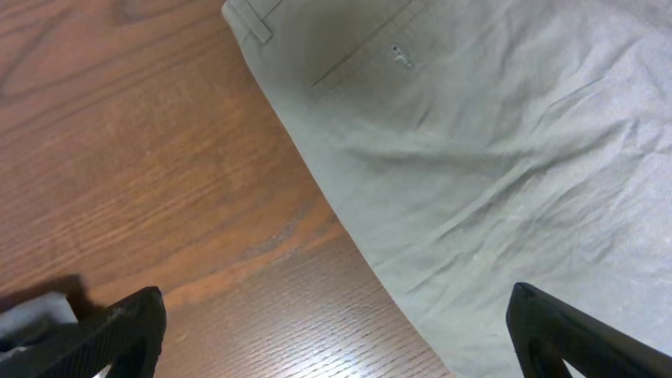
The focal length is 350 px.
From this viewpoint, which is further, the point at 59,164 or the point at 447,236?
the point at 59,164

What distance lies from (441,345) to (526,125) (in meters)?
0.172

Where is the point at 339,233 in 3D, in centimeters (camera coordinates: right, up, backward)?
(0.3, -3.5, -27.7)

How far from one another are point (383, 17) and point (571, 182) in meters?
0.180

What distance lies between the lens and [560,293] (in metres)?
0.244

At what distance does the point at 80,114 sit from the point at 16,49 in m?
0.084

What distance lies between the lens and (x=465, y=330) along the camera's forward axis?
0.835 feet

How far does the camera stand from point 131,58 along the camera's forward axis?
0.295 metres

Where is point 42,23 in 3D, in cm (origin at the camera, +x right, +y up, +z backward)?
(-25.8, 14.6, -30.1)

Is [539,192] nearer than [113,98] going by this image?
Yes

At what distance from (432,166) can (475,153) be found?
0.032m

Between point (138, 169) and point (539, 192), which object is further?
point (138, 169)

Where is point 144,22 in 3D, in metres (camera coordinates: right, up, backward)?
(-0.165, 0.144, -0.295)

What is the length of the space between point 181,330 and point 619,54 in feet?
1.271

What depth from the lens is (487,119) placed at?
0.251 m

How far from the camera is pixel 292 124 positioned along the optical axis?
0.273 meters

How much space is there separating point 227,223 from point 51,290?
0.162m

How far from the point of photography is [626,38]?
0.242 metres

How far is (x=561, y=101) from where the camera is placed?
24.5cm

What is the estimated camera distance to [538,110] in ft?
0.809

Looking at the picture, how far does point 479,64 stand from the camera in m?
0.251
